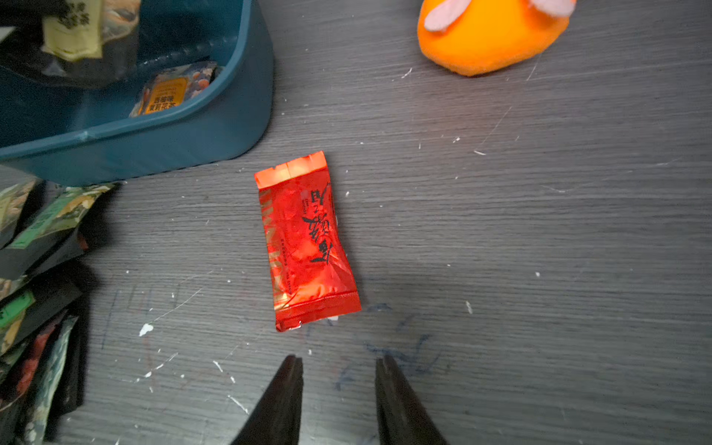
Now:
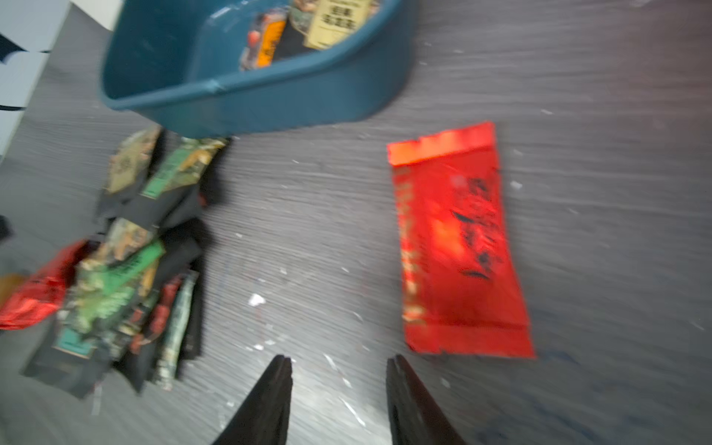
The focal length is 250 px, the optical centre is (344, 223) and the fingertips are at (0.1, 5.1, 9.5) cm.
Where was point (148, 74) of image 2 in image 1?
[20, 128]
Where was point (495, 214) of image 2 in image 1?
[327, 213]
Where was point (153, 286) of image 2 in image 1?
[17, 340]
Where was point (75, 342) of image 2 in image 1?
out of view
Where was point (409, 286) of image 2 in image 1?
[276, 281]
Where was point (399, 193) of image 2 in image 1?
[264, 209]
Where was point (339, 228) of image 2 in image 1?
[223, 247]
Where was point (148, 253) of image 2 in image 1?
[14, 305]
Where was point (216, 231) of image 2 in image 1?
[103, 273]
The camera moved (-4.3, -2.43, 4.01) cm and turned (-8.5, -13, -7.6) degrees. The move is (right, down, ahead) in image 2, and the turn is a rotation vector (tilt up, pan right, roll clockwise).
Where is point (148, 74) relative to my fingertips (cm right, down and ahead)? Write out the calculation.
Same point in image 1: (20, 128)
Lens distortion: small, but non-square pixels can throw off triangulation
Estimated depth: about 21.3 cm
Right of the camera: about -16.7 cm
Down from the camera: about -11.9 cm
From the fingertips = (right, down, depth) - fingertips = (-16.7, -11.9, 21.3) - (0.1, 5.1, 9.5) = (-16.8, -17.0, 11.8) cm
Is that point where the fingertips would close? no
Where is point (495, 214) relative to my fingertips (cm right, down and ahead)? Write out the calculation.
Same point in image 1: (327, 213)
Lens distortion: small
Without the rotation = (327, 213) rotated by (8.5, 13, 7.6) degrees = (388, 177)
Disparity in x = 388 - 495 = -107 px
Pixels from centre = 388 - 344 = 44 px
Depth = (focal length * move right - pixels from centre * move ahead) / disparity = (250 * (-4.3) - 44 * 4.01) / (-107) = (-1075 - 176.44) / (-107) = -1251.44 / (-107) = 11.7 cm
Right of the camera = (x - centre x) * depth / focal length = (495 - 344) * 11.7 / 250 = 7.1 cm
Down from the camera = (y - centre y) * depth / focal length = (214 - 223) * 11.7 / 250 = -0.4 cm
From the fingertips = (right, down, depth) - fingertips = (7.1, -0.4, 11.7) - (0.1, 5.1, 9.5) = (7.0, -5.5, 2.2) cm
Is that point where the fingertips would close? no
